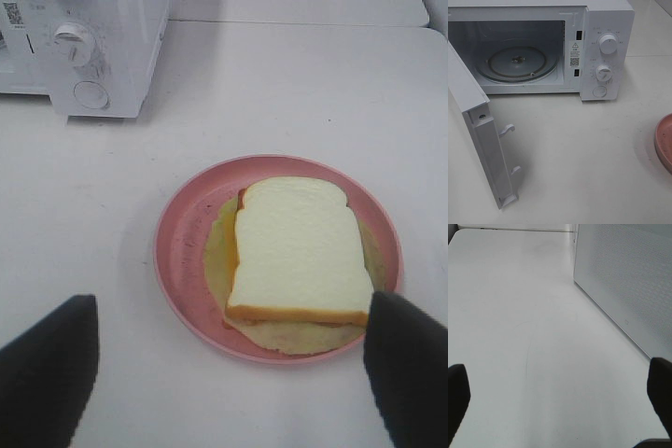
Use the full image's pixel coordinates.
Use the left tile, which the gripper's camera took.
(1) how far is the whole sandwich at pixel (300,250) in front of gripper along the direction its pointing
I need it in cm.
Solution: 22.4 cm
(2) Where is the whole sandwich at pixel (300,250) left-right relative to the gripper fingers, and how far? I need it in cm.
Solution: right: 5.7 cm
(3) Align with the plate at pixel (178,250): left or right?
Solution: left
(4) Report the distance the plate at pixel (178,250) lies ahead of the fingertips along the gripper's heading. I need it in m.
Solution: 0.275 m
